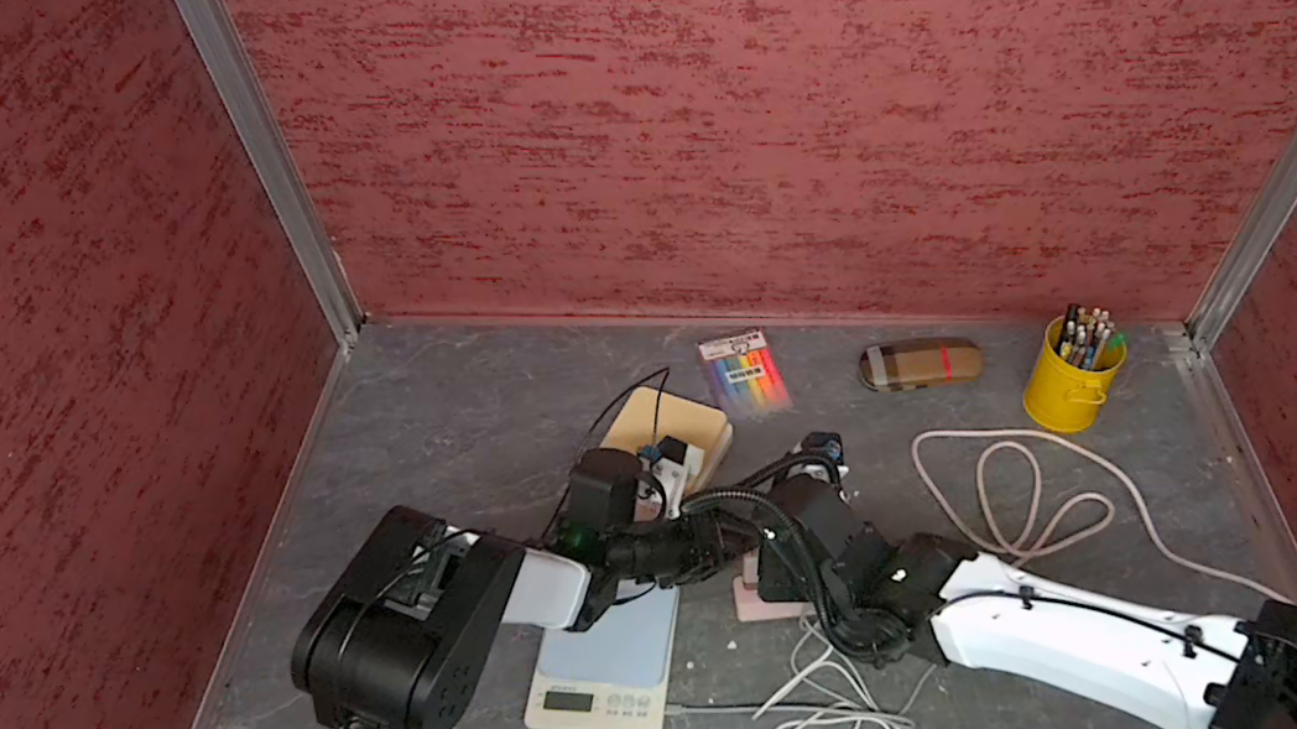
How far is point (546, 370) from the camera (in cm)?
118.6
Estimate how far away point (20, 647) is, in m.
0.701
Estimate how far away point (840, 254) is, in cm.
117.5
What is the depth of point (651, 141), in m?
1.041
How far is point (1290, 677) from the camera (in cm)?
50.8
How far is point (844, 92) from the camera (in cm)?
98.8
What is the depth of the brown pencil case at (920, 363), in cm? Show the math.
Physical size ≈ 17.2 cm
Endpoints: (855, 363), (986, 363)
Size in pixels = 986 − 855 = 131 px
Focal length ≈ 900 px
Distance = focal length × physical size / size in pixels = 900 × 17.2 / 131 = 118.2 cm
